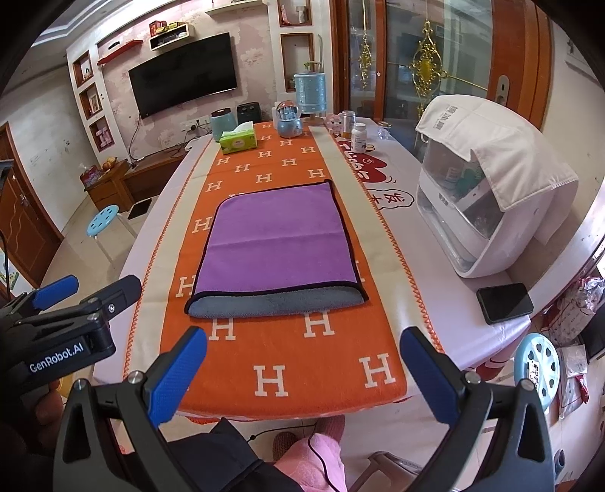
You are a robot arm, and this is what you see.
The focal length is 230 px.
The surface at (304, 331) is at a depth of 13.1 in.
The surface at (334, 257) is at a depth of 16.3 in.
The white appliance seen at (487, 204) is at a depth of 10.7 in.
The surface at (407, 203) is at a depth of 20.4 in.
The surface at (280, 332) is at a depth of 13.1 in.
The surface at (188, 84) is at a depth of 61.1 in.
